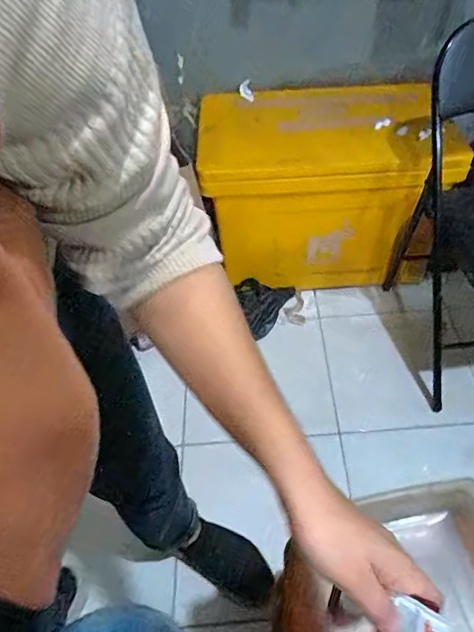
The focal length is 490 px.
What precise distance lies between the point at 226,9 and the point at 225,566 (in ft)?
4.982

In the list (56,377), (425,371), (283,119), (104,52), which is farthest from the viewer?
(283,119)

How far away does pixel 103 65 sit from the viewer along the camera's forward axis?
0.207m

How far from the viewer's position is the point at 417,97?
4.610 feet

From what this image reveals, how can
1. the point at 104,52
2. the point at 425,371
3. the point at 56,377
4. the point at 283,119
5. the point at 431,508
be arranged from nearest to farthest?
the point at 104,52 → the point at 56,377 → the point at 431,508 → the point at 425,371 → the point at 283,119

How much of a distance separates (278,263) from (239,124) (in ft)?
1.395

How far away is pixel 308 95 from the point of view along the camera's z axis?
1.494 meters

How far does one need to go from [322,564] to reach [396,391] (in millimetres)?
1092

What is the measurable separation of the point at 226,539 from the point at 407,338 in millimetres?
777

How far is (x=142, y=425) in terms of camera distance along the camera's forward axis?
0.757 meters

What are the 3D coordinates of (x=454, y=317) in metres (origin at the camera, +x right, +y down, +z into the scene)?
(0.708, 0.011, 1.504)

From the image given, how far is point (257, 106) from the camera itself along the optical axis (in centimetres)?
154.6

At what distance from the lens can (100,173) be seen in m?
0.239

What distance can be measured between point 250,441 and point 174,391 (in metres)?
0.986

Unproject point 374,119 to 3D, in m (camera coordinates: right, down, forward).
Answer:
(0.406, -0.561, 1.381)

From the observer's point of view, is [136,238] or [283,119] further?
[283,119]

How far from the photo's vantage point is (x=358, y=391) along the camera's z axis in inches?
52.33

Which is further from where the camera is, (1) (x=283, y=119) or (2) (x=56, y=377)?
(1) (x=283, y=119)

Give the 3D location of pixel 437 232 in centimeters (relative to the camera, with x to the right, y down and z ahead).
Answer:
(57.4, -23.1, 133.4)

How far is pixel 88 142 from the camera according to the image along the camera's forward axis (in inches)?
8.75

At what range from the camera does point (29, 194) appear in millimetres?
258

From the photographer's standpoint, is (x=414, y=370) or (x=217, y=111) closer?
(x=414, y=370)

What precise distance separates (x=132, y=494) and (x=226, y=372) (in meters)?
0.522
